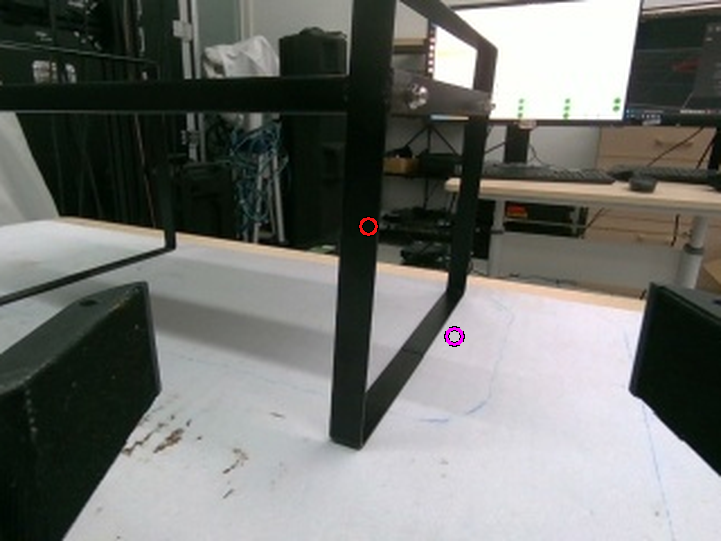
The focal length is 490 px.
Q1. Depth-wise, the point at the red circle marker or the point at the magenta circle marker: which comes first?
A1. the point at the red circle marker

